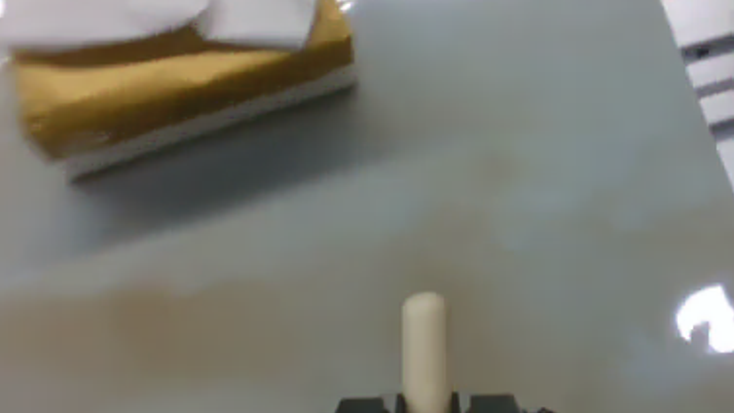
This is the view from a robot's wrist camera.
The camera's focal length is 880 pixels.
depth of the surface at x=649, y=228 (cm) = 37.2
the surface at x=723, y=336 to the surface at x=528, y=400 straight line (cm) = 8.6
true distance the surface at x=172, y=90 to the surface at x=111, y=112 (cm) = 2.4
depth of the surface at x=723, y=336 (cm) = 35.8
